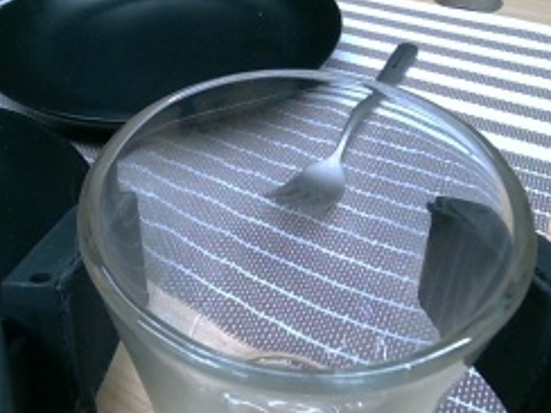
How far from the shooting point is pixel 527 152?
0.815 ft

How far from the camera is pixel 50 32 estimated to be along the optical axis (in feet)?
1.005

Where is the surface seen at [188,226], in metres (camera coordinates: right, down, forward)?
(-0.021, 0.005, 0.114)

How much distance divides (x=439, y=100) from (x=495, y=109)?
0.030 m

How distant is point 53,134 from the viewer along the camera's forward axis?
0.193m

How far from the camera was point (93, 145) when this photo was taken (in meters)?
0.245

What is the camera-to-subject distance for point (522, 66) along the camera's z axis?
30.6 centimetres

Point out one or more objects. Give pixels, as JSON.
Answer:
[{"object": "glass", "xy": [308, 391]}]

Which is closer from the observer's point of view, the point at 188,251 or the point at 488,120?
the point at 188,251

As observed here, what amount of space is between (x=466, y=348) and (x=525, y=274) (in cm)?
1.6

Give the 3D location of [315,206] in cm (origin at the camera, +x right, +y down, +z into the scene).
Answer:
(0.9, 0.0, 12.2)

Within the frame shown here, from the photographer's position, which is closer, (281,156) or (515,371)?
(515,371)

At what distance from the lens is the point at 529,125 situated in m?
0.264

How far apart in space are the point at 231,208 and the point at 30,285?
0.197 ft

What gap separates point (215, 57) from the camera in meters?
0.294

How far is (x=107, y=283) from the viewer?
0.064m

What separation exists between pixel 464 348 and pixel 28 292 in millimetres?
59

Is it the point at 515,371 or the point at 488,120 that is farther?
the point at 488,120
